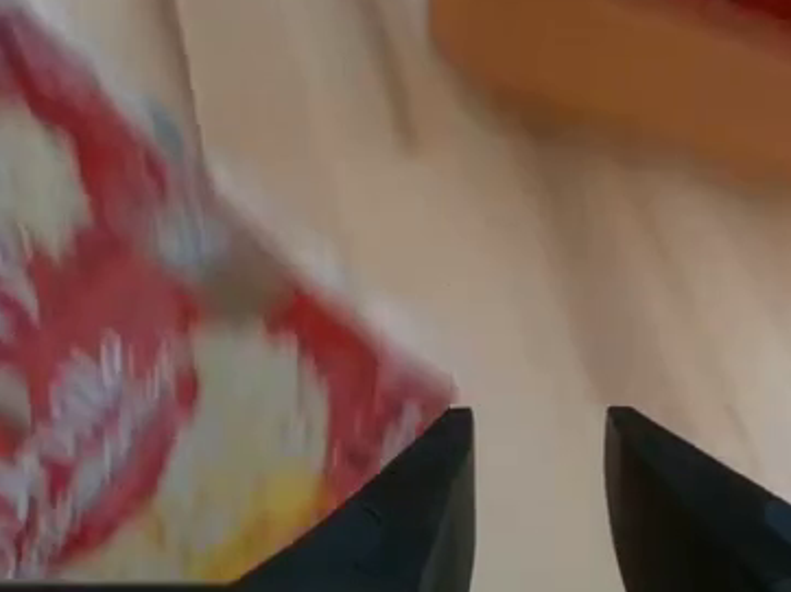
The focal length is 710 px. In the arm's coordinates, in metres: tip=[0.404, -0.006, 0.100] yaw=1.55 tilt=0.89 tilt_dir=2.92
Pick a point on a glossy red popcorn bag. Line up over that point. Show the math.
Glossy red popcorn bag: pixel (95, 405)
Going straight down, the gripper lands at: (426, 556)
Gap right in the image ≈ -0.095 m
Gap up in the image ≈ 0.033 m
Image right, in the arm's axes = (cos(yaw), sin(yaw)) = (cos(1.55), sin(1.55)) = (0.021, 1.000)
Image up, in the arm's axes = (-sin(yaw), cos(yaw)) = (-1.000, 0.021)
Move = gap right × image right + gap up × image up = -0.095 × (0.021, 1.000) + 0.033 × (-1.000, 0.021) = (-0.035, -0.094) m
New position = tip + move = (0.404, -0.006) + (-0.035, -0.094) = (0.369, -0.100) m
Distance to move = √((-0.035)² + (-0.094)²) = 0.100 m
Lined up before the move (within 0.02 m)? 0.100 ≥ 0.02, so no
